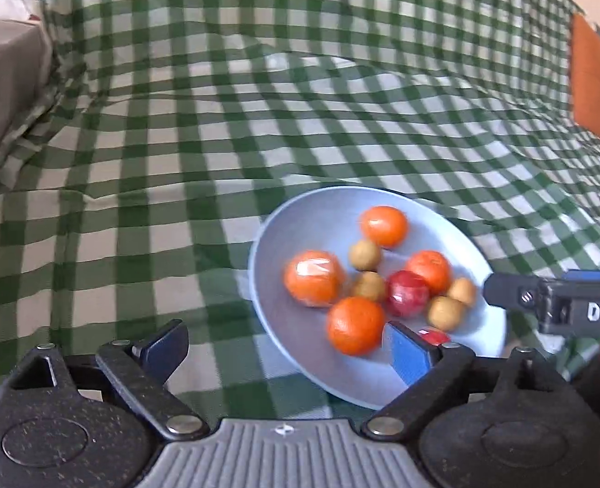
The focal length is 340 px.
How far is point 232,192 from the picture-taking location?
0.29m

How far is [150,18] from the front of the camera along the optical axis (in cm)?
42.0

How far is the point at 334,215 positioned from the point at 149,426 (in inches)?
9.80

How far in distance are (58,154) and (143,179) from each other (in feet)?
0.37

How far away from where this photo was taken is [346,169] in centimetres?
36.8

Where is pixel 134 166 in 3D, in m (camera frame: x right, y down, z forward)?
(-0.164, -0.077, 0.306)

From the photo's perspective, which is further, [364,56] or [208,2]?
[364,56]

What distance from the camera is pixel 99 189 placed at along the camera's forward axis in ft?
0.91

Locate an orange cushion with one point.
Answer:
(595, 78)

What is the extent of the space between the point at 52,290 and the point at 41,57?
0.34 metres

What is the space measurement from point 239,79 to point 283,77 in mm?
69

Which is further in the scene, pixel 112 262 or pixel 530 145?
pixel 530 145

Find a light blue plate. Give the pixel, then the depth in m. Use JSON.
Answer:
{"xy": [297, 221], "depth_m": 0.271}

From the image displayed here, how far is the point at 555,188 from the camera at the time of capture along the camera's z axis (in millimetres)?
403

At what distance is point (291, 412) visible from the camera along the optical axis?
0.18m

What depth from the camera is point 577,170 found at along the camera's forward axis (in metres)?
0.53

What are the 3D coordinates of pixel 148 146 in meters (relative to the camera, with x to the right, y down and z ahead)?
(-0.161, -0.104, 0.330)

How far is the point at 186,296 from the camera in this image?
223 millimetres

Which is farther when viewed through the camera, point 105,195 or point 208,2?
point 208,2
